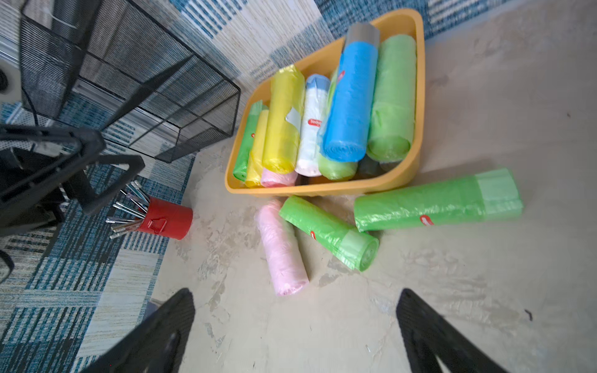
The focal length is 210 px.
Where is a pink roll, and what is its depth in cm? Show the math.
Pixel: (278, 238)
Opposite edges: (264, 252), (297, 242)
Apparent size = √((297 - 264)² + (252 - 242)²) = 34 px
True size ≈ 5.3 cm
Depth = focal length × true size / apparent size = 210 × 5.3 / 34 = 32.7 cm
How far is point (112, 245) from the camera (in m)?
0.62
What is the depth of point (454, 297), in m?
0.21
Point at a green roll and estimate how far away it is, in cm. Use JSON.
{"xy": [353, 246], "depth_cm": 25.2}
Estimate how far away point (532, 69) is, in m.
0.23
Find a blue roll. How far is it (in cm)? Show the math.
Pixel: (347, 131)
Opposite edges: (333, 98), (372, 104)
Apparent size = √((372 - 333)² + (104 - 98)²) = 39 px
True size ≈ 4.1 cm
Depth = focal length × true size / apparent size = 210 × 4.1 / 39 = 22.1 cm
